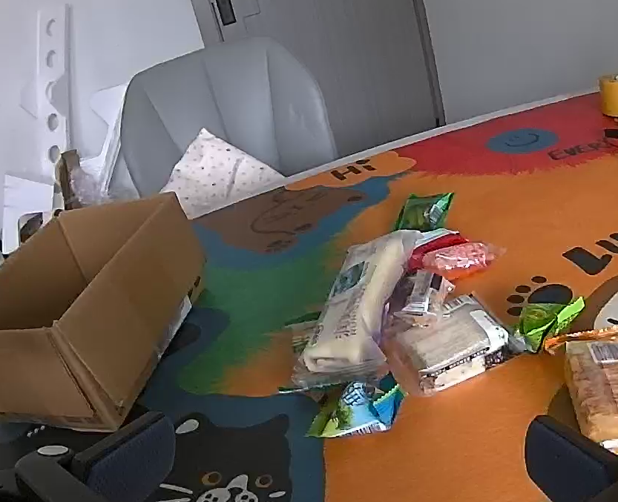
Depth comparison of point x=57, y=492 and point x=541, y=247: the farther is point x=541, y=247.
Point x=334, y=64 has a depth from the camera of 2.089 m.
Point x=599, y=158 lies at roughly 0.563 m from the camera.
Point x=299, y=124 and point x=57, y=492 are 1.199 m apart.
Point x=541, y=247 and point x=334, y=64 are 1.806 m apart.
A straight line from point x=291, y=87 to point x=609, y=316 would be 0.993 m long.
